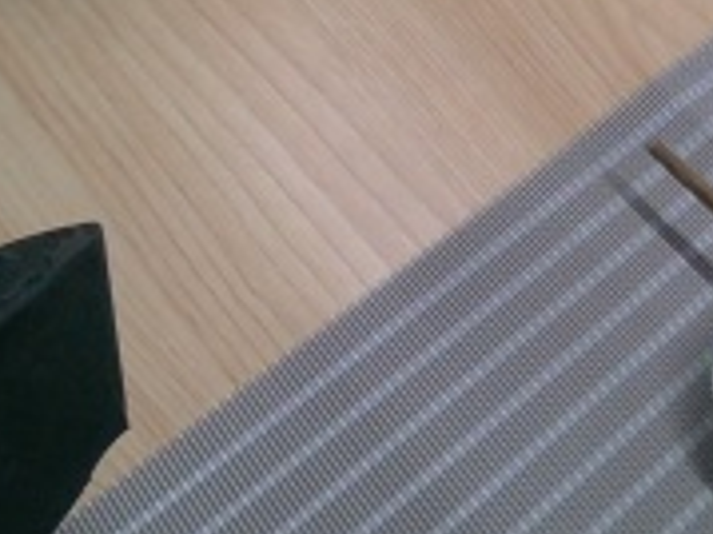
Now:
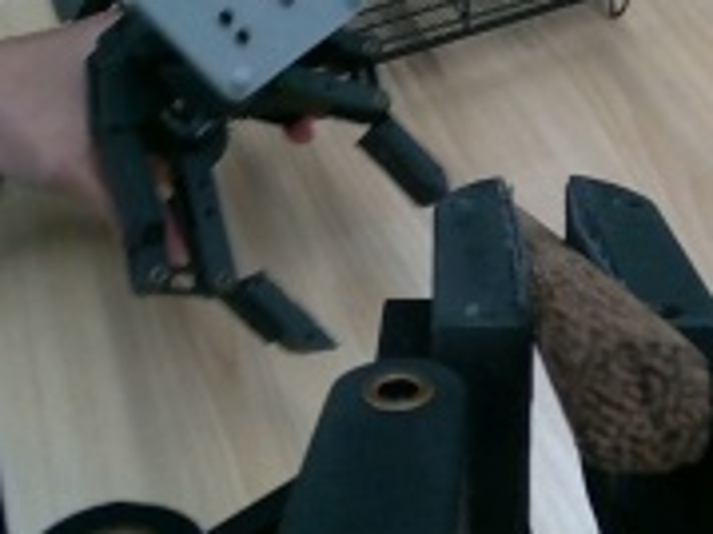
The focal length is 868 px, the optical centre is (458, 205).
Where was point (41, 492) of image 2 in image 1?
out of view
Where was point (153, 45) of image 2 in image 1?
out of view
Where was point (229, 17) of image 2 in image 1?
out of view
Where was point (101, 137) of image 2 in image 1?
out of view
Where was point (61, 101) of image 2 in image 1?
out of view
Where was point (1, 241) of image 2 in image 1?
out of view
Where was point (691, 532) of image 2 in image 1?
on the gripper
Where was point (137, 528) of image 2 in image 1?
on the gripper
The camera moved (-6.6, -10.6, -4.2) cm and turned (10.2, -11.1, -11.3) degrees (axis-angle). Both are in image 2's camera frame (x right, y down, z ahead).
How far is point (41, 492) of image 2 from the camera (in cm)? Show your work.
Same point in image 1: out of view, so can't triangulate
Depth ≈ 34.0 cm
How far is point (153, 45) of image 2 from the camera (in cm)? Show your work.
Same point in image 1: out of view, so can't triangulate
Depth ≈ 28.3 cm
